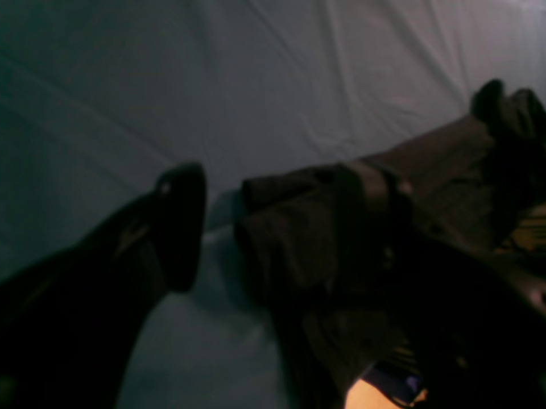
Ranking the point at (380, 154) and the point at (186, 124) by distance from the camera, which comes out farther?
The point at (380, 154) is the farther one.
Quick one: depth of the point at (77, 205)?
Around 16.3 cm.
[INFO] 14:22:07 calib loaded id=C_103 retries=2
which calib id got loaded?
C_103
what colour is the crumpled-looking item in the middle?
It's a very dark brown, close to black.
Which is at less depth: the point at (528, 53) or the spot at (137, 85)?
That would be the spot at (137, 85).
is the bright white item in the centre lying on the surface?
it's dark, not bright white
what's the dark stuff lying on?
a flat grey-blue surface, dimly lit
